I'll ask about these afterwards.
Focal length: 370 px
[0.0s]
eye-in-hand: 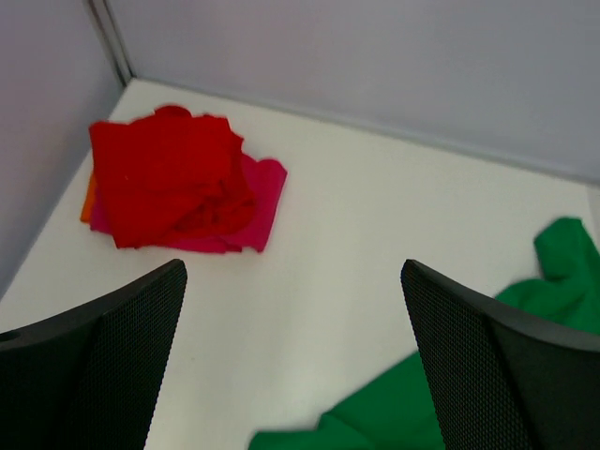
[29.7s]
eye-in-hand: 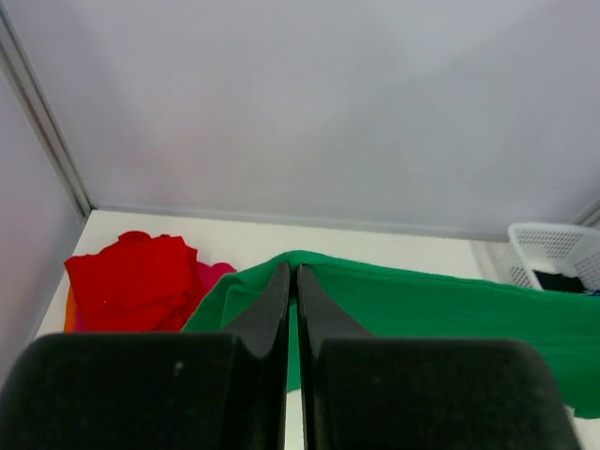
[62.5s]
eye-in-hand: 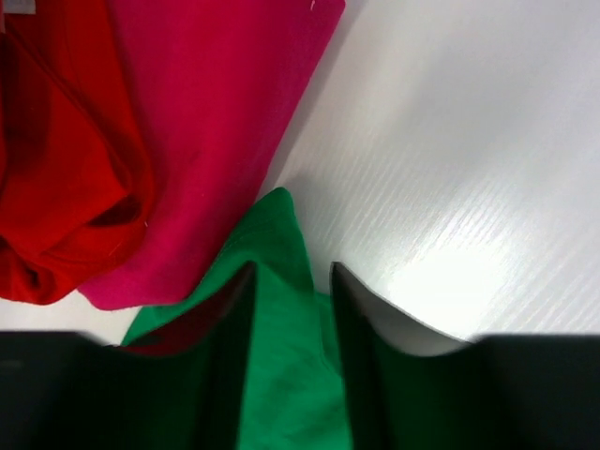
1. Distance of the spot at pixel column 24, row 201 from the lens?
13.0 centimeters
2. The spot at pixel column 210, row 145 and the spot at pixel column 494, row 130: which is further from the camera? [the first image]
the spot at pixel column 494, row 130
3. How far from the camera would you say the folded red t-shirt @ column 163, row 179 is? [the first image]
49.3 centimeters
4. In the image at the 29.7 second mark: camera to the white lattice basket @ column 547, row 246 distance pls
87.9 centimeters
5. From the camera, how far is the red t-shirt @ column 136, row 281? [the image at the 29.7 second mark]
61.6 centimeters
